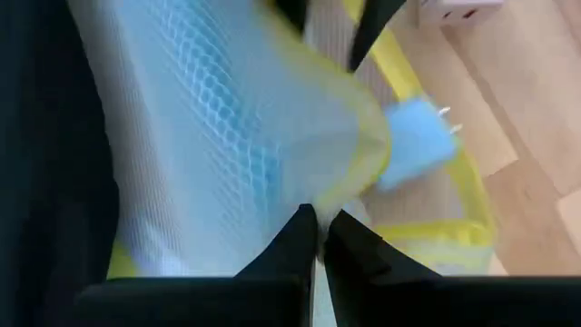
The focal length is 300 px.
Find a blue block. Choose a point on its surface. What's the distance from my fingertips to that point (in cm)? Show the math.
Where the fingertips would meet: at (320, 217), depth ≈ 11.0 cm
Blue block: at (413, 144), depth ≈ 18.2 cm
Ahead = object depth - fingertip depth = 18.2 - 11.0 = 7.2 cm
Right of the fingertips ≈ 6.5 cm
Down from the fingertips ≈ -3.2 cm
Total distance = √(ahead² + right² + down²) = √(7.2² + 6.5² + (-3.2)²) = 10.2 cm
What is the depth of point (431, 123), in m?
0.184
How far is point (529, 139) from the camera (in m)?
0.184
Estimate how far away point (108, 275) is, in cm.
18.3
